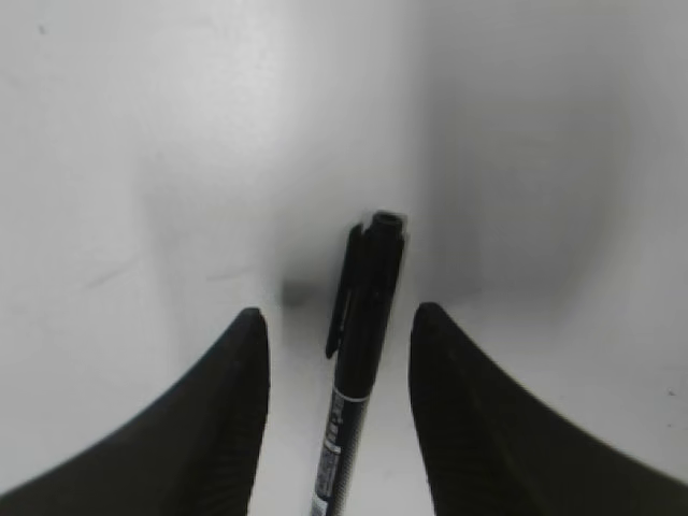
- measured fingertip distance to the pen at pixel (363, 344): 11 mm
